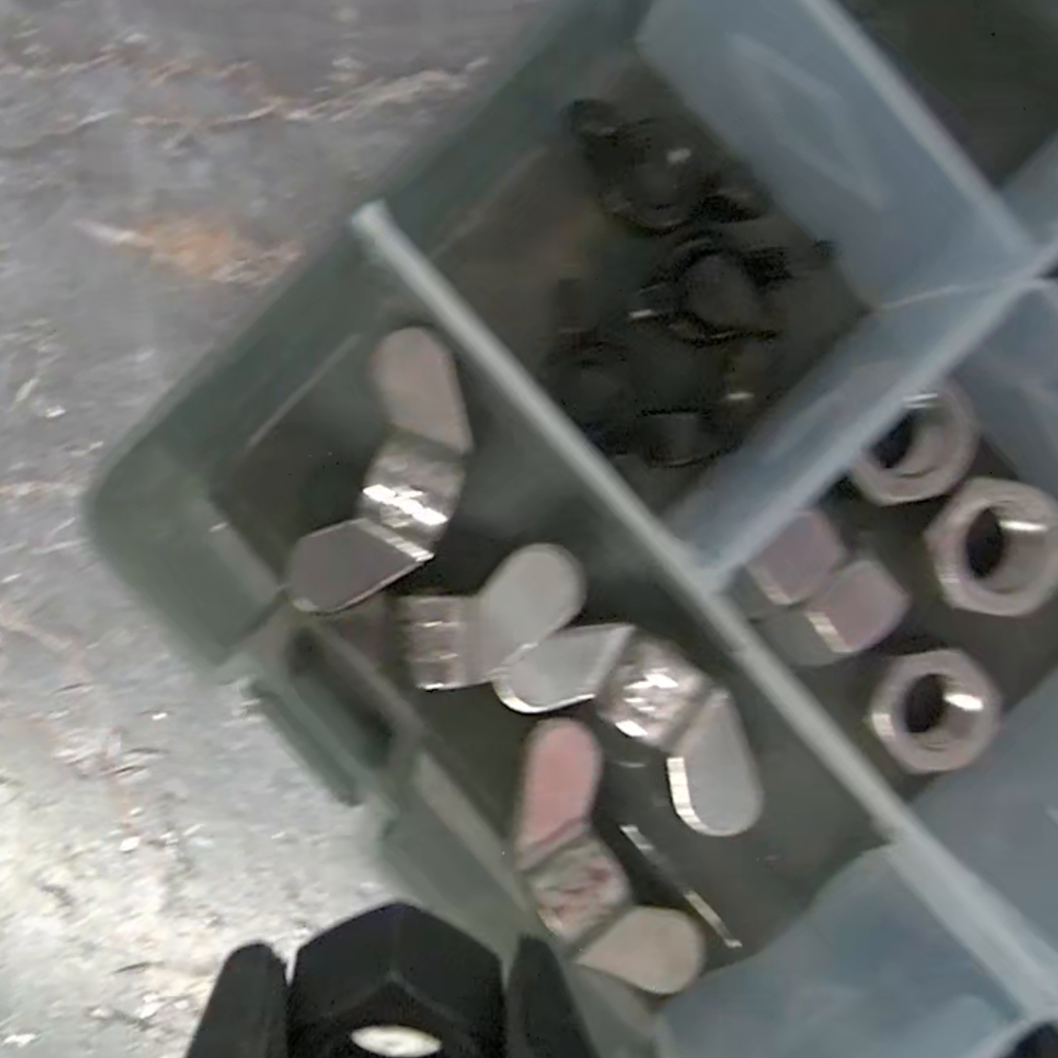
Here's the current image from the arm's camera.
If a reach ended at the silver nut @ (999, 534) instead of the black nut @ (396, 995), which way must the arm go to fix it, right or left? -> left
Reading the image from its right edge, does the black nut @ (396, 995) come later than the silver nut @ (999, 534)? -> yes
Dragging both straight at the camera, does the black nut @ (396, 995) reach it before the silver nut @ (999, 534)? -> yes
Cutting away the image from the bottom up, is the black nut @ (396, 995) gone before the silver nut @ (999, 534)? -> yes
